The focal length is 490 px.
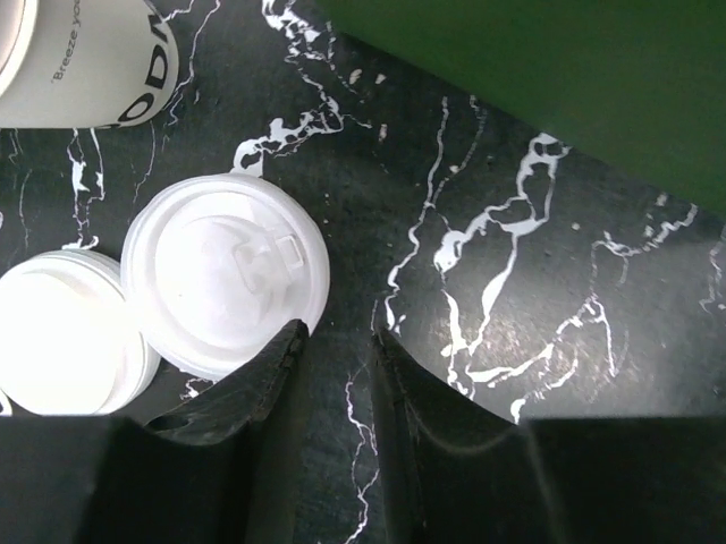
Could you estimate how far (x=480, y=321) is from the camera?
240 mm

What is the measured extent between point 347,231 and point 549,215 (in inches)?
3.70

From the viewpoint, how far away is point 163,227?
212 mm

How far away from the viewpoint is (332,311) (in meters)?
0.25

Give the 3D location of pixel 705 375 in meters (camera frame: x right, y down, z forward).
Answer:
(0.160, 0.049, 0.233)

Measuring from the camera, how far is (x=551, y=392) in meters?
0.24

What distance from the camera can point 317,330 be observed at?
0.817ft

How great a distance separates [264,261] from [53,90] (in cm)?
10.0

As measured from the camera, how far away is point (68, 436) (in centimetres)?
3.2

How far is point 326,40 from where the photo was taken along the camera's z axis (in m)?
0.23

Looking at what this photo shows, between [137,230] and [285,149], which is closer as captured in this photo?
[137,230]

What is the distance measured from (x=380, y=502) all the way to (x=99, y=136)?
241 mm

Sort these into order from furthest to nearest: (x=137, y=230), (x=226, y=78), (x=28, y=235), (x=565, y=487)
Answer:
(x=28, y=235)
(x=226, y=78)
(x=137, y=230)
(x=565, y=487)

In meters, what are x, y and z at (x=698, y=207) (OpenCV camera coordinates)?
(0.149, -0.028, 0.221)

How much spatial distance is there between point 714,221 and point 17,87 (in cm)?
27.2

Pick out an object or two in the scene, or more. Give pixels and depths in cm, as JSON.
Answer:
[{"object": "table", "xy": [551, 373], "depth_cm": 24.1}, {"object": "white lid", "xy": [225, 272], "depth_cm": 21.8}]

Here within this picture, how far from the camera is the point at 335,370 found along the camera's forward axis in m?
0.25

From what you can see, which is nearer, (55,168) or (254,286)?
(254,286)
